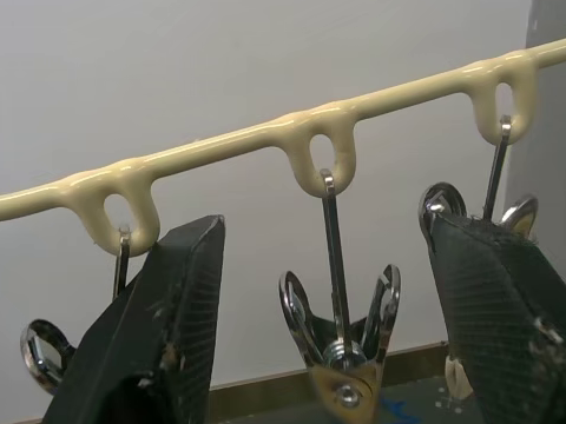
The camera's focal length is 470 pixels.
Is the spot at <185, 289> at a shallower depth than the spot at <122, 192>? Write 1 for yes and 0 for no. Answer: 1
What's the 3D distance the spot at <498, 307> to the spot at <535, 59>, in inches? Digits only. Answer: 2.9
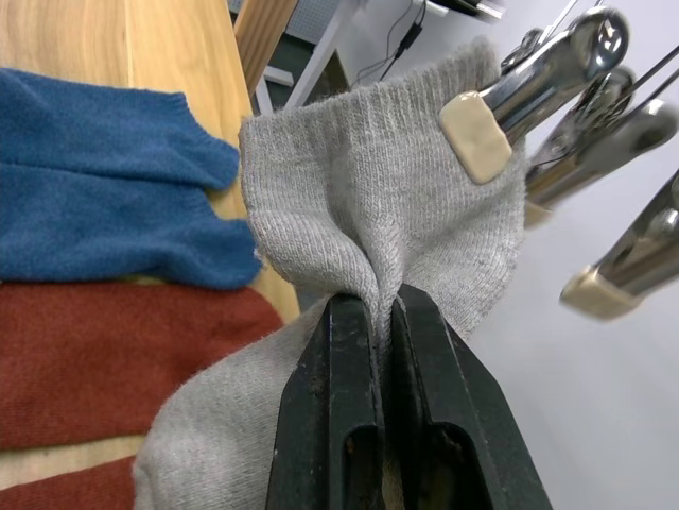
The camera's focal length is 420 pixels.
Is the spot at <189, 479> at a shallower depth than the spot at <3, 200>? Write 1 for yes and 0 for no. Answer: 1
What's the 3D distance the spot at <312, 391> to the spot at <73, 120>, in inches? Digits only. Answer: 11.0
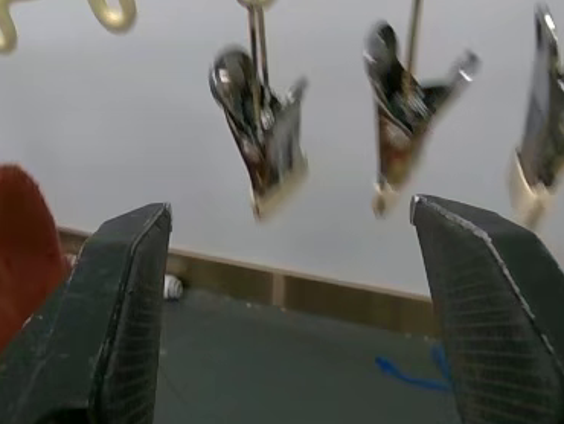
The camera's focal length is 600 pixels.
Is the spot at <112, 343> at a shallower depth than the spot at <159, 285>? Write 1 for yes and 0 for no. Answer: 1
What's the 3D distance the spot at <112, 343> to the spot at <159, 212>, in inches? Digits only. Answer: 1.3
